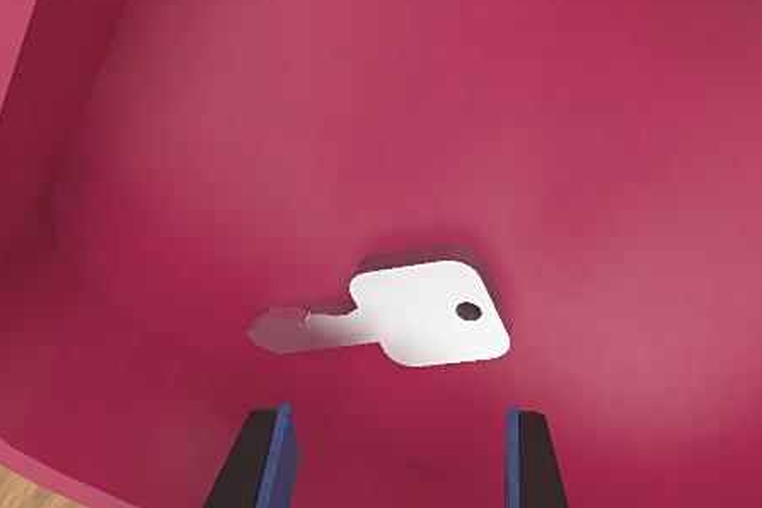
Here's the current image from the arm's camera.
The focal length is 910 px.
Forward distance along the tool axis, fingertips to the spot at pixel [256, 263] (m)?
0.024
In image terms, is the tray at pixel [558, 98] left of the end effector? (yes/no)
no
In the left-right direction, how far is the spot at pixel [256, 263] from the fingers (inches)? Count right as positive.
-0.9
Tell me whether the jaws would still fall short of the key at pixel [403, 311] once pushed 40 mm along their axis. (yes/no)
no
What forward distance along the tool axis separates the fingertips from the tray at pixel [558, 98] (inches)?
0.7
